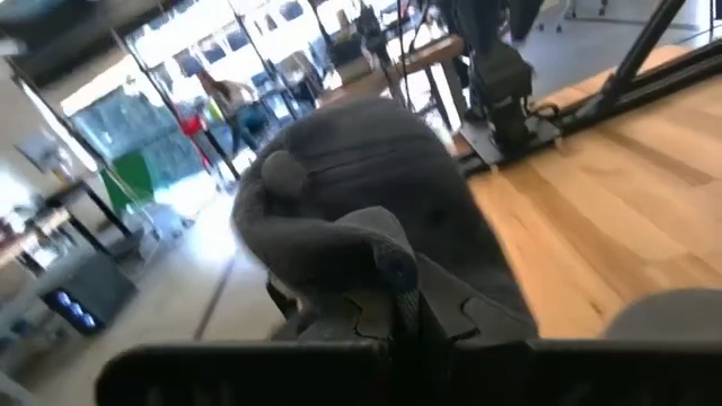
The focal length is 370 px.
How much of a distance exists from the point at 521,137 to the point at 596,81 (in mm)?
260

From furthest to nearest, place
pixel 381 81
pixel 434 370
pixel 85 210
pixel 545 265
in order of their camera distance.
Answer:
pixel 85 210 → pixel 381 81 → pixel 545 265 → pixel 434 370

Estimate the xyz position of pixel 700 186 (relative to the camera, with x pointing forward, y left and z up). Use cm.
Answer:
(40.5, -37.7, 2.2)

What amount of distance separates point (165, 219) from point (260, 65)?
217.0 centimetres

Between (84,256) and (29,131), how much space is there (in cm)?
202.5

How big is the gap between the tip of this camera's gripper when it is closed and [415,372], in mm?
35

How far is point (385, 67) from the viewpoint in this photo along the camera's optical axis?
5.792 ft

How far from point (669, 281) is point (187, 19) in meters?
4.906

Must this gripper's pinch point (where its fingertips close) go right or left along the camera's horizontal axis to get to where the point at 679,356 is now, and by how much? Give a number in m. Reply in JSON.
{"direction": "right", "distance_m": 0.021}

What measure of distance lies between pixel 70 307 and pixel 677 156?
3.625 m

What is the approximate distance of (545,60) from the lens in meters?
3.411

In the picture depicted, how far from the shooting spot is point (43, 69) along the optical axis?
165.40 inches

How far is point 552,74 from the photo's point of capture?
121.21 inches

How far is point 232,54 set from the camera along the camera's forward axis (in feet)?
13.879

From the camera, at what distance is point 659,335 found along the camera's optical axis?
0.878 ft

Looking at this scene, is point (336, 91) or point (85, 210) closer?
point (336, 91)

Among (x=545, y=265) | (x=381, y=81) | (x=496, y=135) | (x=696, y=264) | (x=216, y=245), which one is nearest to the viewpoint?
(x=696, y=264)

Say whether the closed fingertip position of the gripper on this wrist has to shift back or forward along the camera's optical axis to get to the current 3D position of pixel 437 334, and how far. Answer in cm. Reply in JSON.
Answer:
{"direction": "back", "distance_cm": 4.5}

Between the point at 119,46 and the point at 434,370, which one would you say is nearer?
the point at 434,370

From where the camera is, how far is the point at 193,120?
4.481 metres

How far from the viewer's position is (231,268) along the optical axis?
9.383 feet

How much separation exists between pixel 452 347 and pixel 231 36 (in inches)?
188.59

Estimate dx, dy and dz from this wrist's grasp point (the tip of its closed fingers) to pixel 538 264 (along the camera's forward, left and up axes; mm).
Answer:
(308, -191, -47)

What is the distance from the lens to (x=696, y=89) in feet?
1.826

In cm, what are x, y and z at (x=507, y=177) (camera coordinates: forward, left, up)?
(58.9, -23.1, 4.7)

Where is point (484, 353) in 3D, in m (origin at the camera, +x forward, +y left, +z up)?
(0.048, -0.016, -0.019)

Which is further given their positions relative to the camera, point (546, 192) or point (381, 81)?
point (381, 81)
